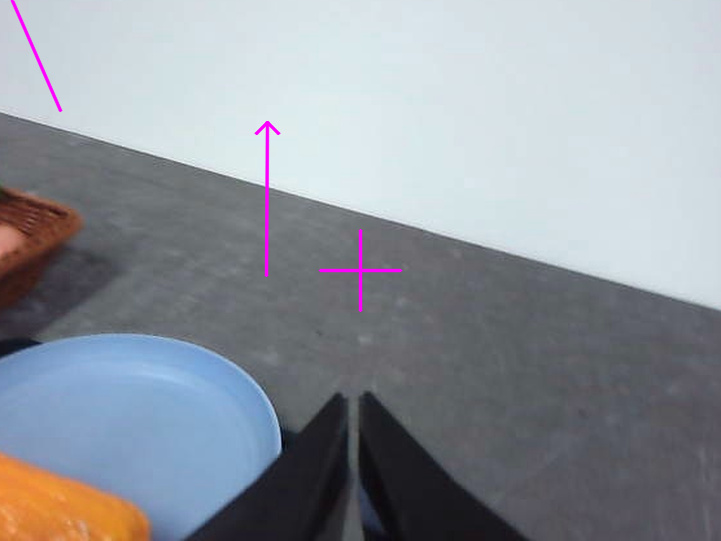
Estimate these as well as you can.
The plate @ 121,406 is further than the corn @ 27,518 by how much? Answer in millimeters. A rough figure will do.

125

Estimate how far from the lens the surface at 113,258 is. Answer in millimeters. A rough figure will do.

550

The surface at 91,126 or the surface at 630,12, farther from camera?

surface at 91,126

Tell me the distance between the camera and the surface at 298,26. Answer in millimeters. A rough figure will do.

673

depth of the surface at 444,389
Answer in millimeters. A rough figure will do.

472

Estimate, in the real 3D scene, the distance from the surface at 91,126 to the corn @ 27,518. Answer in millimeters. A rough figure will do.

666

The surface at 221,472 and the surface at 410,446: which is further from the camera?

surface at 221,472

